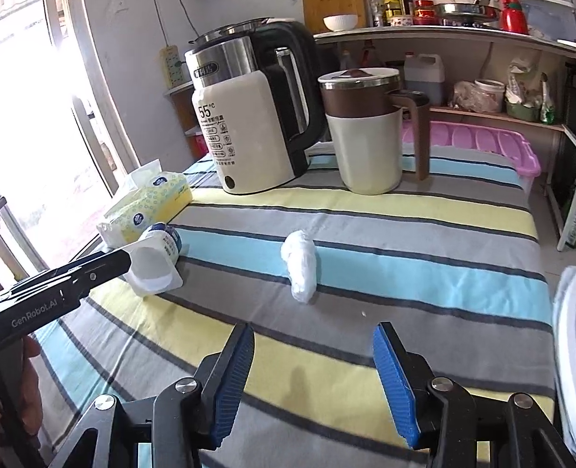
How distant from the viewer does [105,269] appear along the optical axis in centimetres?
18.0

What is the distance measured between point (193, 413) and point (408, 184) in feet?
1.059

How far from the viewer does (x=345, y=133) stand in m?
0.282

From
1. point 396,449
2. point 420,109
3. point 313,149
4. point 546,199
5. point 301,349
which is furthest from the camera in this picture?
point 546,199

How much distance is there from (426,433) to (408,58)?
1.235m

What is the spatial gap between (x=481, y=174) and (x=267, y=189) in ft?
0.945

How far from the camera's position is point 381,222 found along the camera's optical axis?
10.79 inches

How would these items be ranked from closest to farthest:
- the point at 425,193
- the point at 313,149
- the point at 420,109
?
1. the point at 420,109
2. the point at 425,193
3. the point at 313,149

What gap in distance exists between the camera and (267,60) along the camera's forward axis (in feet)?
1.050

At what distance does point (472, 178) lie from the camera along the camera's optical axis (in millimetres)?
297

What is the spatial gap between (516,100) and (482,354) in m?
1.094

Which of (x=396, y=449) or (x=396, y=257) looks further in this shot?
(x=396, y=257)

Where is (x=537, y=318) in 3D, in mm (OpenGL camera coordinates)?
(180, -57, -142)

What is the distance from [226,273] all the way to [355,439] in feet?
0.626

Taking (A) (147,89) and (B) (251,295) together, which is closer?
(B) (251,295)

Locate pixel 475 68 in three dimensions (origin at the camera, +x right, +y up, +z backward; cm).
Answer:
(76.4, 72.5, -87.0)

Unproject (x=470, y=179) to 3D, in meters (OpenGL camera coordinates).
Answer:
(0.220, 0.072, -0.296)

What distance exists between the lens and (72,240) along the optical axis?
5.392ft

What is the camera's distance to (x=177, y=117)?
1.330 metres

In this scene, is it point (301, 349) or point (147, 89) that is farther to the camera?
point (147, 89)

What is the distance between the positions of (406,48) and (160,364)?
130.0cm

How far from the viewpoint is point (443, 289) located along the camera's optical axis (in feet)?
0.625

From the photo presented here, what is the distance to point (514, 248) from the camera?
7.76 inches
